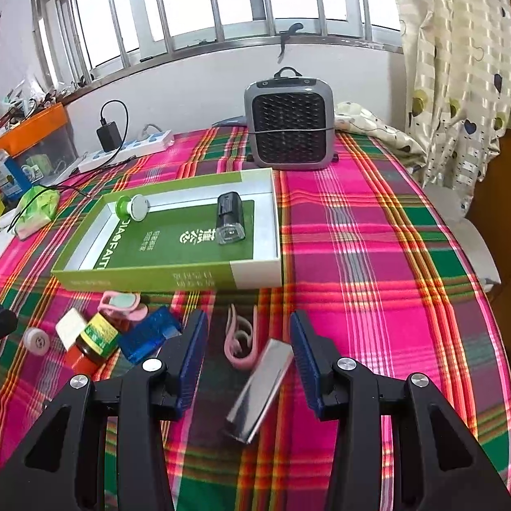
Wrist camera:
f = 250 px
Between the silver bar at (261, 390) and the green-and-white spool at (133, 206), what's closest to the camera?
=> The silver bar.
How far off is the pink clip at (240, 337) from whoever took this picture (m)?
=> 0.168 metres.
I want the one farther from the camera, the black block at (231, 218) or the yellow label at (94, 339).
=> The black block.
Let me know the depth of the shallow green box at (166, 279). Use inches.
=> 8.0 inches.
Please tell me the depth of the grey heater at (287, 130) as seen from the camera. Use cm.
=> 28.9 centimetres.
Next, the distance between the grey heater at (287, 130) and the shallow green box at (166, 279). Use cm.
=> 23.0 centimetres.
